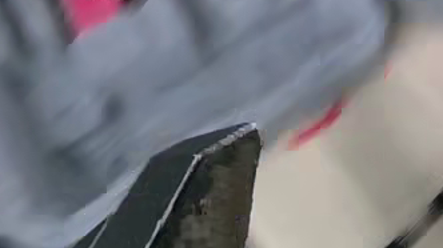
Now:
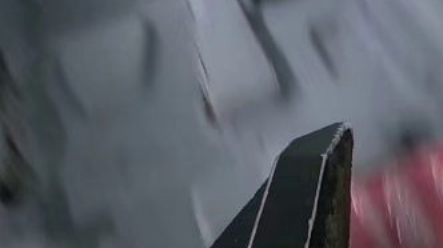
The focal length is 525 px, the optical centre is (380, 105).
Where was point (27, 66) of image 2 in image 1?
out of view
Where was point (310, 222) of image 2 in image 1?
on the gripper
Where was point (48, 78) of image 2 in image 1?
out of view
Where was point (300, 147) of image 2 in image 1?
on the gripper
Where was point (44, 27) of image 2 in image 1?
out of view
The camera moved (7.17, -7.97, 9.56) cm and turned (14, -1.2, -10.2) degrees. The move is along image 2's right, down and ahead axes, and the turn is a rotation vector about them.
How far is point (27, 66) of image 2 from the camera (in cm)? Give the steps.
Match in image 1: out of view, so can't triangulate
Depth ≈ 15.8 cm
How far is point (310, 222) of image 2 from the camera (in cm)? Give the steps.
Match in image 1: it moves with the camera, so can't triangulate
Depth ≈ 6.8 cm
